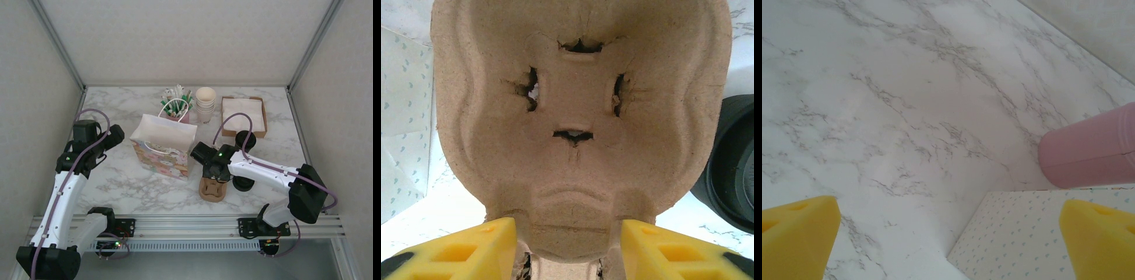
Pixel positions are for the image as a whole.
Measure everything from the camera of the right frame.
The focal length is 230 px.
Is the pink cup near (1094, 148) positioned to the left or right of the gripper in this frame?
Measured against the claw, the pink cup near (1094, 148) lies right.
Would a 8 cm advance of the TCP along its approach vector fall short of the pink cup near (1094, 148)?
Yep
